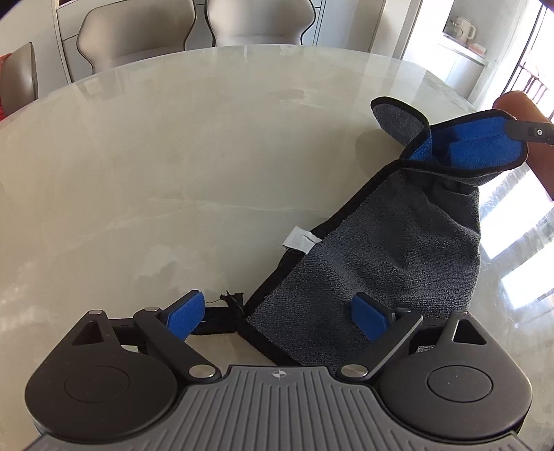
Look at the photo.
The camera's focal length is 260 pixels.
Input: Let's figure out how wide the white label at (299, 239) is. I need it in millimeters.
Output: 21 mm
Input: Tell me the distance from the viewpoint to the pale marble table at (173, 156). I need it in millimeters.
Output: 232 mm
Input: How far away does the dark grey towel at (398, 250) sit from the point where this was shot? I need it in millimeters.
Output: 190 mm
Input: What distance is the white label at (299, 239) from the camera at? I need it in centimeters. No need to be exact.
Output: 20 cm
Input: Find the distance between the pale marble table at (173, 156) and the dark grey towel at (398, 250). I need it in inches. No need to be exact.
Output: 9 in
